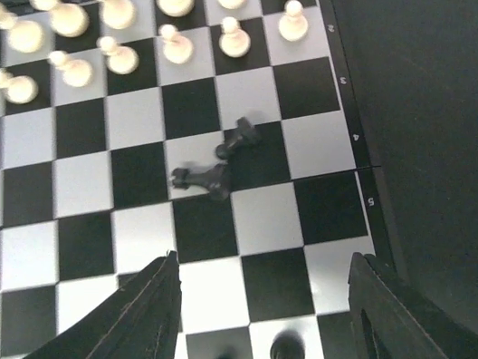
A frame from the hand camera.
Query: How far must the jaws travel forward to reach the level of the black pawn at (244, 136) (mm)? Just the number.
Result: 87
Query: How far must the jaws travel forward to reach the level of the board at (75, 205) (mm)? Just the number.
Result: 82
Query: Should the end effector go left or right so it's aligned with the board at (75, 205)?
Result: left
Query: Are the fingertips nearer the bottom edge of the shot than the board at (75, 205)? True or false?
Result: true
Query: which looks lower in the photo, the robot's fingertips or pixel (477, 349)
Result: pixel (477, 349)
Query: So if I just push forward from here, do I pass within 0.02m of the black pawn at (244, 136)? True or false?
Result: true
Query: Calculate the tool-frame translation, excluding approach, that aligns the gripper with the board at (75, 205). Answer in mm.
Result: left 99; down 35
